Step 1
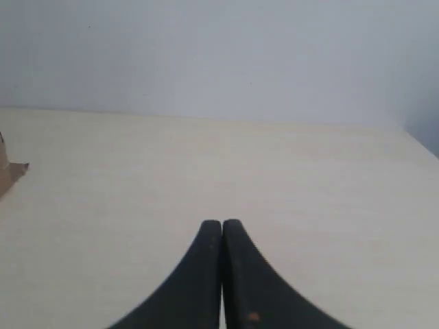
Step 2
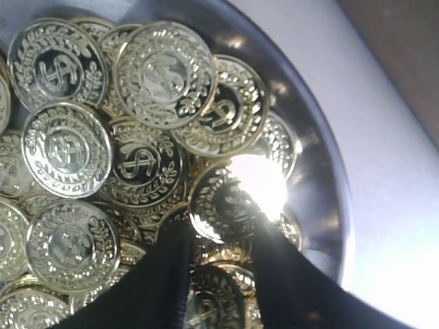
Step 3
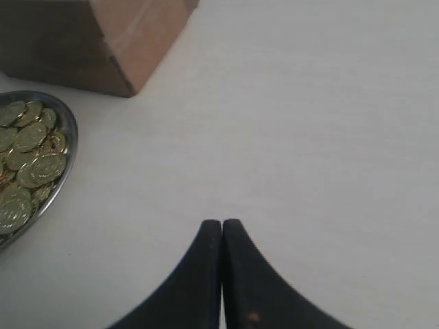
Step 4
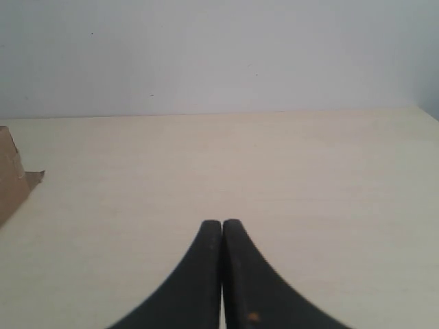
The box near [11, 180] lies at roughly 43 centimeters from the camera.
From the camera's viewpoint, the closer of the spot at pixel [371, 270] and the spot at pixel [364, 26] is the spot at pixel [371, 270].
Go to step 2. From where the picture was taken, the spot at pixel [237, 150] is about 11 centimeters away.
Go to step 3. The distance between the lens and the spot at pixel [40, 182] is 29 centimeters.
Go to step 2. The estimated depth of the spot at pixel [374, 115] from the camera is 12 centimeters.
